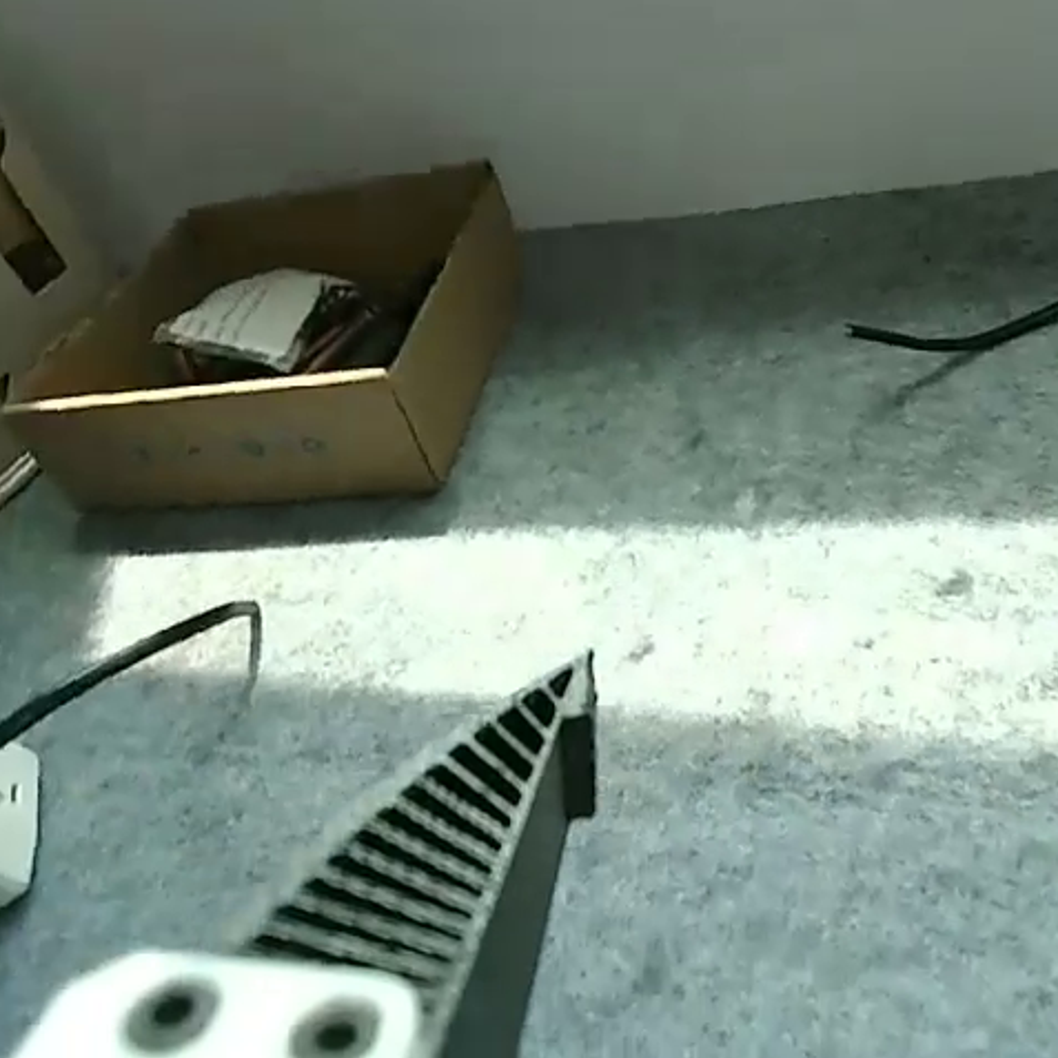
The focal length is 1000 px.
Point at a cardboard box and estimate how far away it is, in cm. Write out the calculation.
Location: (114, 426)
Edge pixels: (24, 385), (512, 320)
Apparent size = √((512 − 24)² + (385 − 320)²) = 492 px
Real size ≈ 17.8 cm
Distance from the camera = focal length × real size ÷ apparent size = 1000 × 17.8 ÷ 492 = 36.2 cm
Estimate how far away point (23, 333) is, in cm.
41.5
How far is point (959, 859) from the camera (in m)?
0.215
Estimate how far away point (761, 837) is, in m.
0.228
